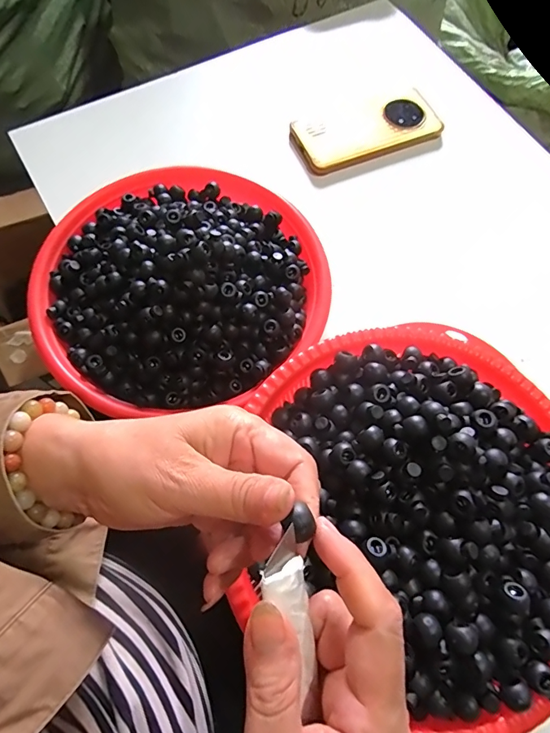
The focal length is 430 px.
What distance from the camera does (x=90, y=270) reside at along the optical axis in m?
0.372

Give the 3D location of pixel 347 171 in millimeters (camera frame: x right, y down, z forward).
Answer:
(78, -208, 462)

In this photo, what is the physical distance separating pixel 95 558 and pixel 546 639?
27.4 centimetres

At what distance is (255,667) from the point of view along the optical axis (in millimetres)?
150

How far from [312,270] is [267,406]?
156mm

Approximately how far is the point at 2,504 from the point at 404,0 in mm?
749

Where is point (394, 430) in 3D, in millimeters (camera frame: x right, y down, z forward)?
(73, 39, 263)

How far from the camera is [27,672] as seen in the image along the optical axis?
160mm

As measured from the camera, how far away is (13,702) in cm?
15.4

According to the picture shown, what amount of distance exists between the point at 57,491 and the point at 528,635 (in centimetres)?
26.1

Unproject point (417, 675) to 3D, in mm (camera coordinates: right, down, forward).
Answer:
(75, 163, 228)

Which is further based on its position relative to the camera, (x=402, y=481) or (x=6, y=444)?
(x=402, y=481)

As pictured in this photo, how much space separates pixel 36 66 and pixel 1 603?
0.957 metres

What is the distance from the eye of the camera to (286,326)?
36.3 cm

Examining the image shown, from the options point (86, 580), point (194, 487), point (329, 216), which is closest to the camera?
point (194, 487)

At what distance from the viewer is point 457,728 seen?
22.3 cm

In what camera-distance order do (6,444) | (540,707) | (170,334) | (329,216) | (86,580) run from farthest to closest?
(329,216) > (170,334) > (86,580) > (540,707) > (6,444)

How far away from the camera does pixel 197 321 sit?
0.340m

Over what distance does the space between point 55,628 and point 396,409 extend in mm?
208

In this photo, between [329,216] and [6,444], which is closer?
[6,444]

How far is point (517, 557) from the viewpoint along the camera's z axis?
250 millimetres

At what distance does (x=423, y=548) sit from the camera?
0.816 feet

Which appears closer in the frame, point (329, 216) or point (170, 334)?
point (170, 334)
